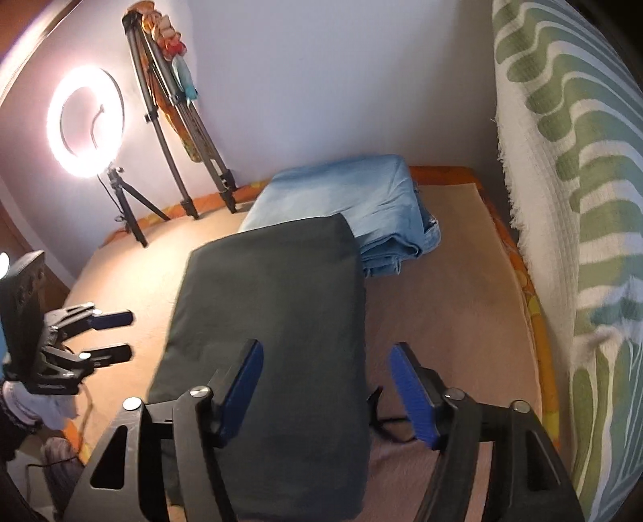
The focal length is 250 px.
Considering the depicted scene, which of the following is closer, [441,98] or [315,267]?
[315,267]

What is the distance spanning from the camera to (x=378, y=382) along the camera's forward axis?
19.0 cm

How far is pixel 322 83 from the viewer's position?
31.3 centimetres

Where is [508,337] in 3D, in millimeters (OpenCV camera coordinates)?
(173, 58, 179)

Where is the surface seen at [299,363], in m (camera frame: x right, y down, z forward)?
(-0.018, 0.063, 0.169)

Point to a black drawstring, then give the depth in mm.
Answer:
(382, 422), 168 mm

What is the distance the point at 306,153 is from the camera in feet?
1.39

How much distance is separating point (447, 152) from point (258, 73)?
0.37 m

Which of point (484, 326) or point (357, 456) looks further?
point (484, 326)

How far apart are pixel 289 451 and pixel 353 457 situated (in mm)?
42

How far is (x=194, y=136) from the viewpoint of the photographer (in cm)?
31.6

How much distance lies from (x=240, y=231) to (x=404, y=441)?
0.31 metres

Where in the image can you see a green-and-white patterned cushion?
(571, 209)

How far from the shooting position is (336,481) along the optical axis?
4.41 inches

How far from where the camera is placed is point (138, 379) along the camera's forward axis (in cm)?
23.1

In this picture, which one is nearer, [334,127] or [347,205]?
[347,205]

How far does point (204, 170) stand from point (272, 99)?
22.9 cm

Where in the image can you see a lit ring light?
[84, 121]

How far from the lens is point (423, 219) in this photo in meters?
0.24

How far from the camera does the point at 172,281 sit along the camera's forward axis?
13.33 inches
